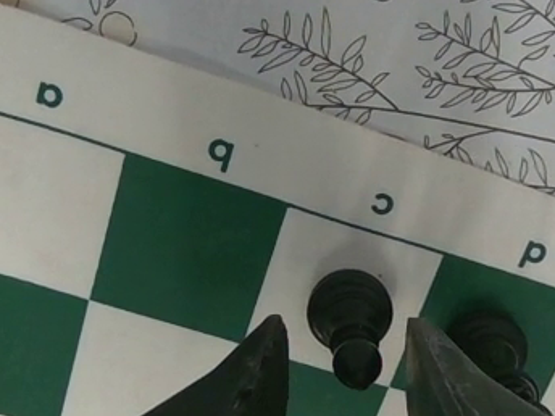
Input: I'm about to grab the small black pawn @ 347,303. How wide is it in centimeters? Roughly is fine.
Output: 2 cm
